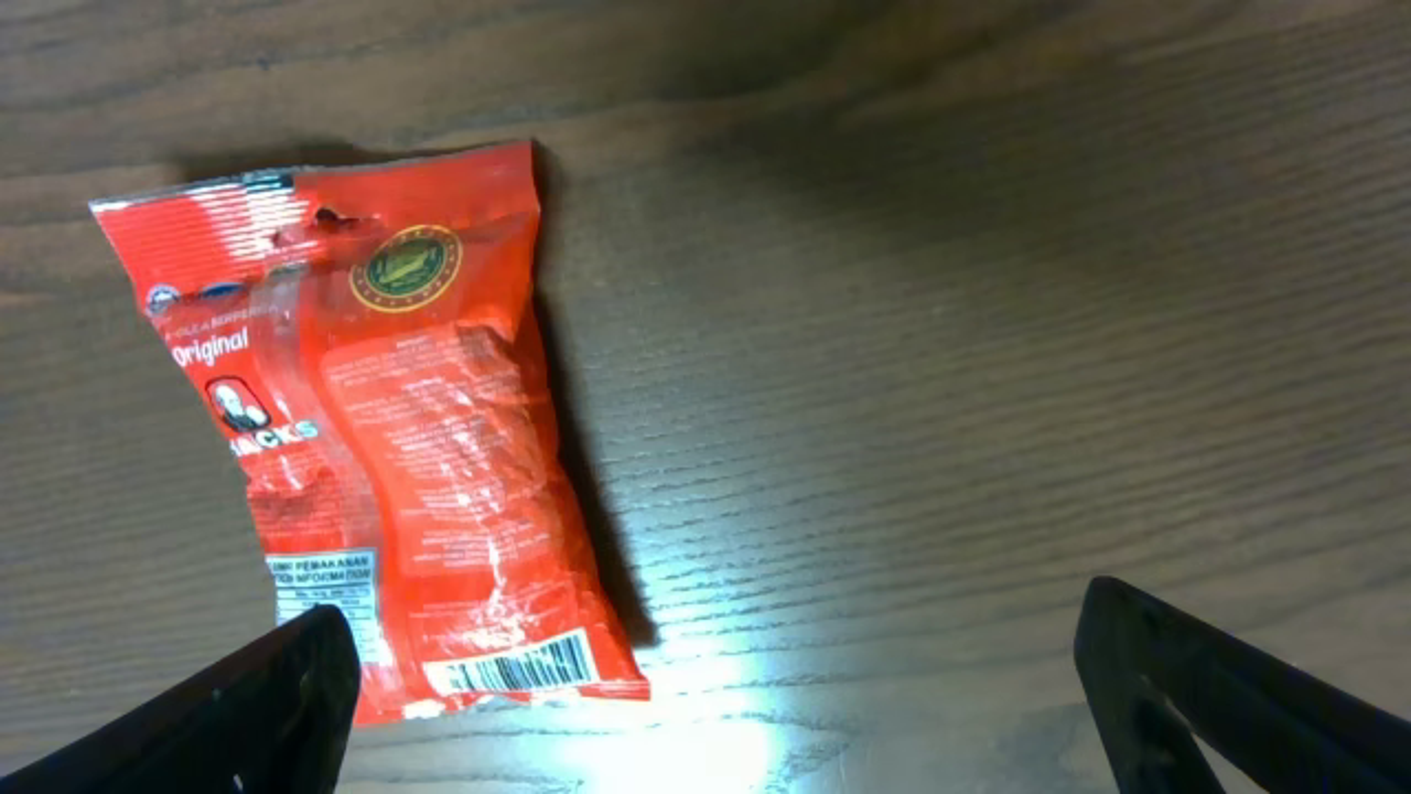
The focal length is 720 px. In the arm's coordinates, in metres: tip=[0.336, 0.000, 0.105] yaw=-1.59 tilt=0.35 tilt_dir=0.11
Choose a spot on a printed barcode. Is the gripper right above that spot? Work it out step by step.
Printed barcode: pixel (552, 664)
Spot straight below the gripper: (718, 478)
Gap right in the image: about -0.044 m
Gap up in the image: about -0.047 m
Image right, in the arm's axes = (cos(yaw), sin(yaw)) = (cos(-1.59), sin(-1.59)) = (-0.019, -1.000)
Image up, in the arm's axes = (-sin(yaw), cos(yaw)) = (1.000, -0.019)
Move = gap right * image right + gap up * image up = -0.044 * (-0.019, -1.000) + (-0.047) * (1.000, -0.019) = (-0.046, 0.045) m
Goal = tip + move = (0.336, 0.000) + (-0.046, 0.045) = (0.290, 0.045) m
Distance to move = sqrt((-0.046)^2 + 0.045^2) = 0.064 m
Lined up (within 0.02 m)? 0.064 >= 0.02, so no
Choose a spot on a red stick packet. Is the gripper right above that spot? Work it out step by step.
Red stick packet: pixel (336, 279)
Spot straight below the gripper: (718, 478)
Gap right in the image: about -0.098 m
Gap up in the image: about 0.055 m
Image right, in the arm's axes = (cos(yaw), sin(yaw)) = (cos(-1.59), sin(-1.59)) = (-0.019, -1.000)
Image up, in the arm's axes = (-sin(yaw), cos(yaw)) = (1.000, -0.019)
Move = gap right * image right + gap up * image up = -0.098 * (-0.019, -1.000) + 0.055 * (1.000, -0.019) = (0.057, 0.097) m
Goal = tip + move = (0.336, 0.000) + (0.057, 0.097) = (0.393, 0.097) m
Distance to move = sqrt(0.057^2 + 0.097^2) = 0.113 m
Lined up (within 0.02 m)? 0.113 >= 0.02, so no
